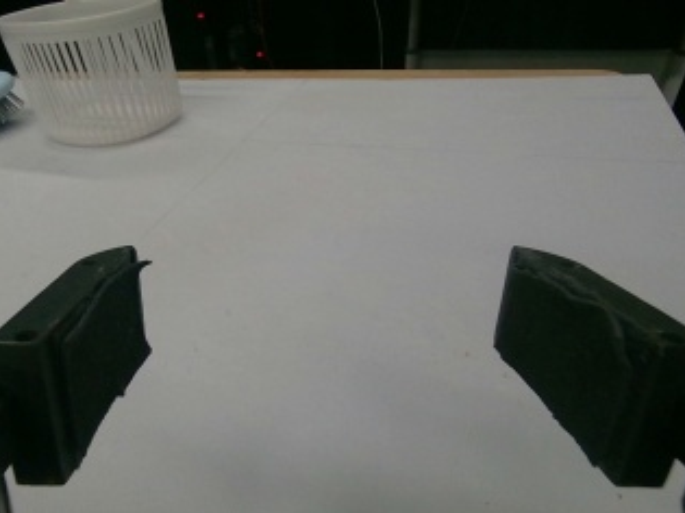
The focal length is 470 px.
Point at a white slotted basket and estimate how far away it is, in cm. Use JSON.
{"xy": [88, 48], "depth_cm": 32.8}
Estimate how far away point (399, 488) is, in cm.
13.9
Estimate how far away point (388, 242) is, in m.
0.234
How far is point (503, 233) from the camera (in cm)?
23.1
